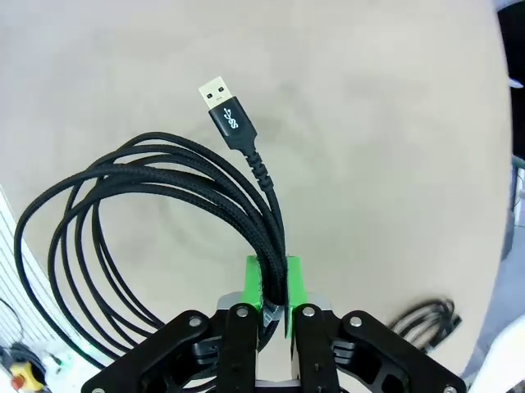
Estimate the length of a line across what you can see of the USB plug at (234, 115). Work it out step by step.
True size ≈ 1.4 cm
Edge pixels: (216, 126), (244, 110)
Size in pixels = √((244 − 216)² + (126 − 110)²) = 32 px
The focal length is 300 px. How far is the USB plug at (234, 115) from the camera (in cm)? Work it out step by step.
Depth = focal length × true size / size in pixels = 300 × 1.4 / 32 = 13.1 cm
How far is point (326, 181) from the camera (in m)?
0.268
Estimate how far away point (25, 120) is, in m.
0.218
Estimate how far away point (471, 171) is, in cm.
27.8
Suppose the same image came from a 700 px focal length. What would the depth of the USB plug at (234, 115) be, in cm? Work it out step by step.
Depth = focal length × true size / size in pixels = 700 × 1.4 / 32 = 30.6 cm
